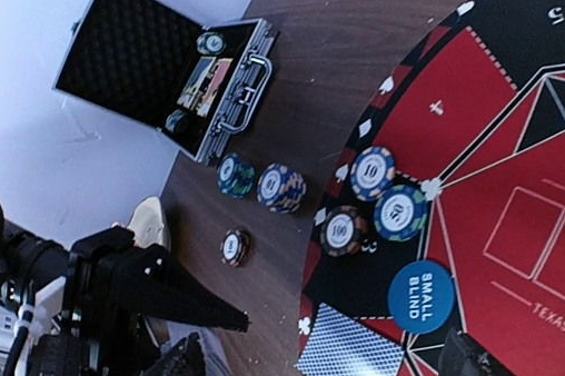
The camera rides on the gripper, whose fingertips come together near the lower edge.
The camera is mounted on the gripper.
Operator question: is the blue disc located at (422, 296) to the gripper's left in this view? -> No
Let me know the depth of the blue disc located at (422, 296). Measure in inches. -> 8.9
